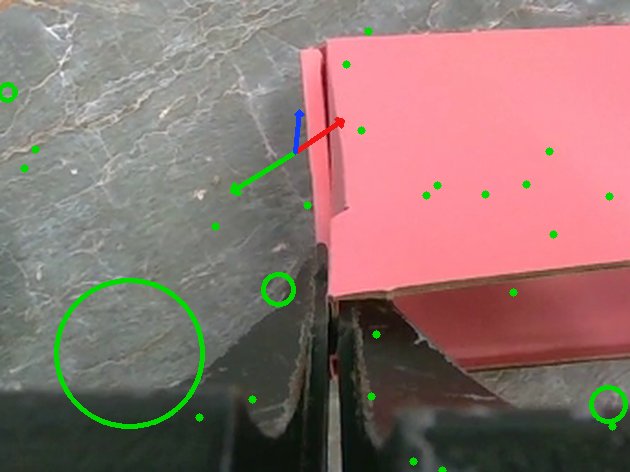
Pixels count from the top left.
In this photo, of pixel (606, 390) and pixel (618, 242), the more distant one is pixel (606, 390).
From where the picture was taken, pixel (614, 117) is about 13.9 cm away.
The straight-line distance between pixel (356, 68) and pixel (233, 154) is 4.7 cm.
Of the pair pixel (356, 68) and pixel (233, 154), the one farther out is pixel (233, 154).
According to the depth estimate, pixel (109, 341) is 17.8 cm from the camera.
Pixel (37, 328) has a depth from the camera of 17.8 cm.
